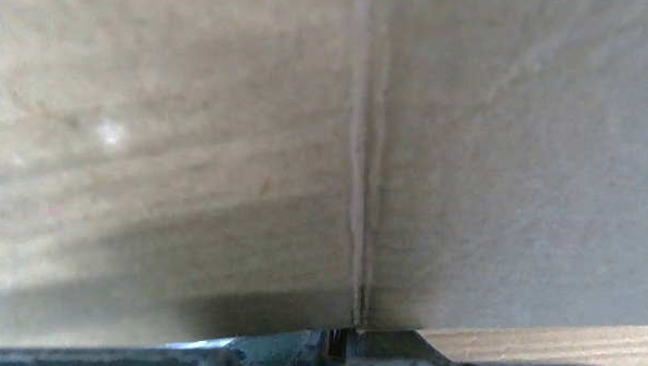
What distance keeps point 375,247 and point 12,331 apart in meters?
0.059

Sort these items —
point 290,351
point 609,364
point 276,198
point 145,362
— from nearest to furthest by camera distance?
point 145,362
point 276,198
point 290,351
point 609,364

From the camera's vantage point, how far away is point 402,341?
81 millimetres

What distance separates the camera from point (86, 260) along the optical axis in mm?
63

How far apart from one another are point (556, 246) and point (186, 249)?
5.1cm

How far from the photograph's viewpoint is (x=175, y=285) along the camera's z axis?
0.223 ft

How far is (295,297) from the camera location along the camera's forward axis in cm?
7.3

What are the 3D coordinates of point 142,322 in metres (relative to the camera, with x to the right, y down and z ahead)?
(-0.029, 0.022, 0.076)

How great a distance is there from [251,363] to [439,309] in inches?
1.28

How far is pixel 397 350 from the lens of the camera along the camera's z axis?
7.8cm

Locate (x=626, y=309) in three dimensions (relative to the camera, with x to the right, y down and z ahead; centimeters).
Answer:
(5.6, 2.3, 8.0)

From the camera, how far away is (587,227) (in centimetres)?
6.1

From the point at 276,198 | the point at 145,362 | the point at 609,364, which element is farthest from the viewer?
the point at 609,364

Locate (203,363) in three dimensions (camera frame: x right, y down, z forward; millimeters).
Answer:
(-9, 13, 34)

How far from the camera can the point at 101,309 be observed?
0.072 m

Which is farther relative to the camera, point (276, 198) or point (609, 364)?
point (609, 364)

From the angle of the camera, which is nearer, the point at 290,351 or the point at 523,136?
the point at 523,136

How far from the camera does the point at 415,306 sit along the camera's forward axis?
0.078 metres

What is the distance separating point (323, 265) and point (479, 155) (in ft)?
0.090

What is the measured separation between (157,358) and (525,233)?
0.048 meters

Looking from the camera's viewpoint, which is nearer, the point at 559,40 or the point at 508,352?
the point at 559,40

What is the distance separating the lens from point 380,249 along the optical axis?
0.064m

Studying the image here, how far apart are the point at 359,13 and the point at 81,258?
1.87 inches
